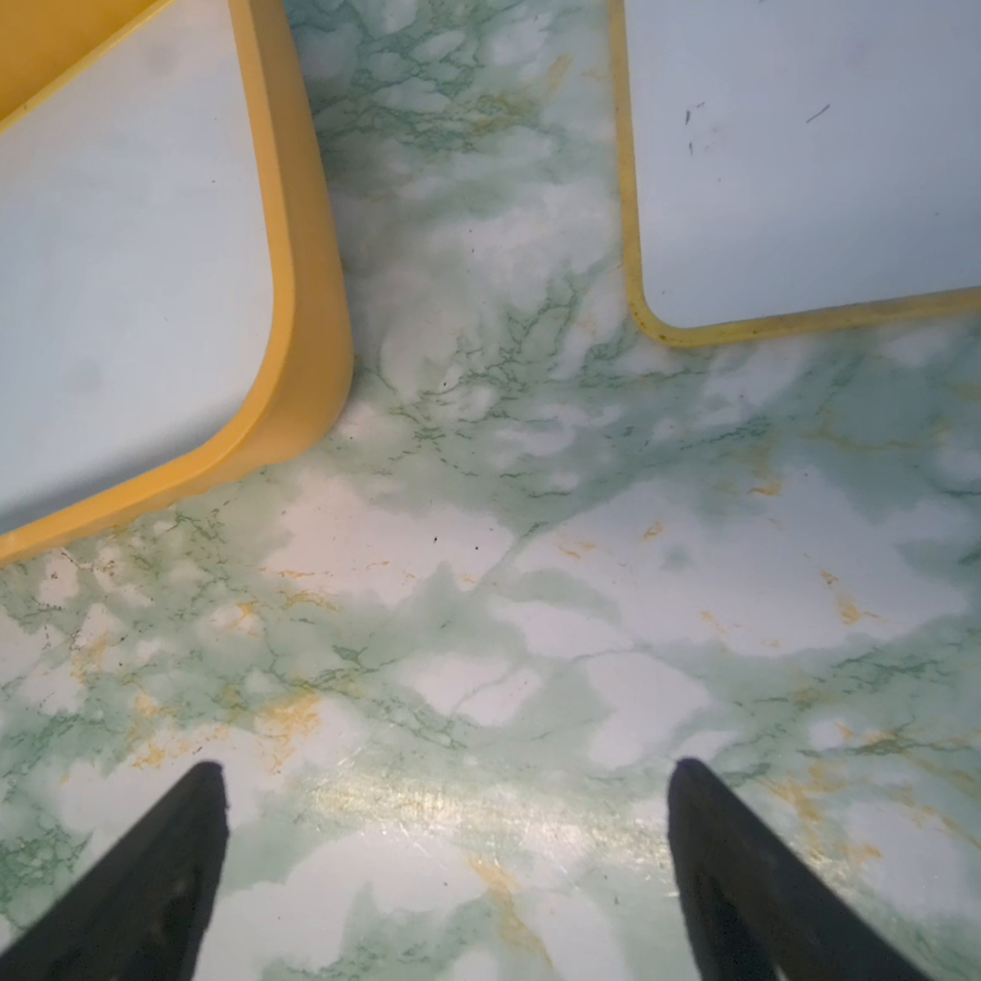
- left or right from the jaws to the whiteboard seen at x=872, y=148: right
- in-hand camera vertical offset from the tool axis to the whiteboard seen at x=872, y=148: 9.9 centimeters up
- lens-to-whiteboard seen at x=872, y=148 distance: 17.9 centimeters
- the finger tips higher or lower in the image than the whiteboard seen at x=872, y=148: lower
